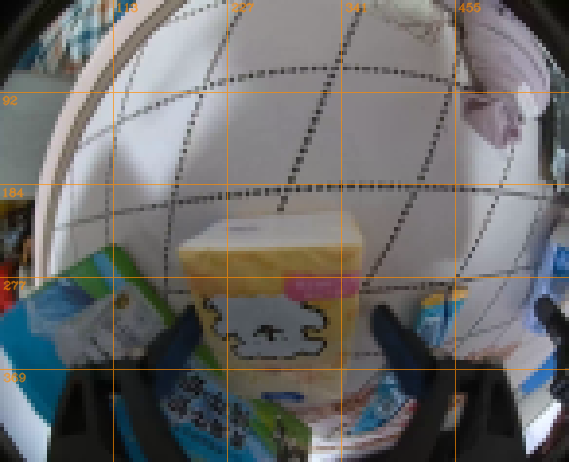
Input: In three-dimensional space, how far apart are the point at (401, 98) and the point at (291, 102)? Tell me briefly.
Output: Close to 2.2 inches.
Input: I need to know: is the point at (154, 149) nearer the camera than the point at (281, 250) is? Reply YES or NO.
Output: NO.
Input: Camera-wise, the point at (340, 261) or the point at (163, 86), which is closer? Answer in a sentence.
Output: The point at (340, 261) is in front.
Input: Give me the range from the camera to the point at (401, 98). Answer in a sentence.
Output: The depth is 3.3 inches.
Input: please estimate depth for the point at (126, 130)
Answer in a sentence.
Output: That's 4.3 inches.
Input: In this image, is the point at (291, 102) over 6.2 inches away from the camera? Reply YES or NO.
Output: NO.
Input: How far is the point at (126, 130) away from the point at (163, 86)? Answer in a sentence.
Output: That's roughly 1.5 inches.
